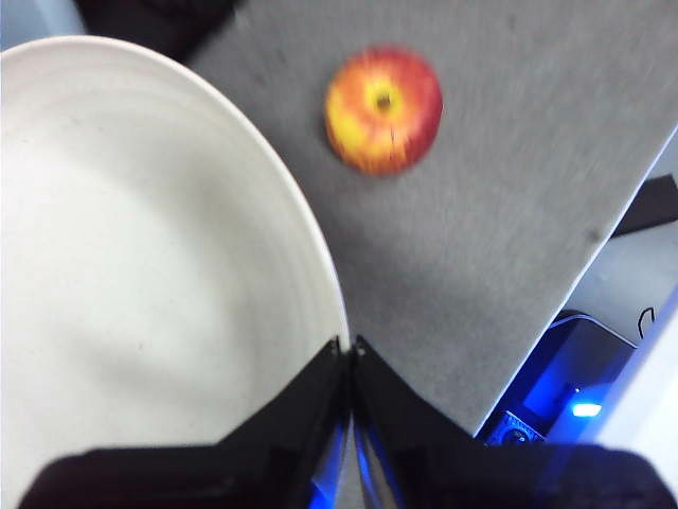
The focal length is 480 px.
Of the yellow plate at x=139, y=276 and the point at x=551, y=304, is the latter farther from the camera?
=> Yes
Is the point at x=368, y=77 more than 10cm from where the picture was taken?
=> Yes
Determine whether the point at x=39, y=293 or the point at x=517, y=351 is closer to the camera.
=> The point at x=39, y=293
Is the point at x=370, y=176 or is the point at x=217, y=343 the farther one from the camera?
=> The point at x=370, y=176
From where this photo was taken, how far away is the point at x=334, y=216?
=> 33.3cm
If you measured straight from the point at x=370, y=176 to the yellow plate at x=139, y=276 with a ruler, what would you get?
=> 19.2cm
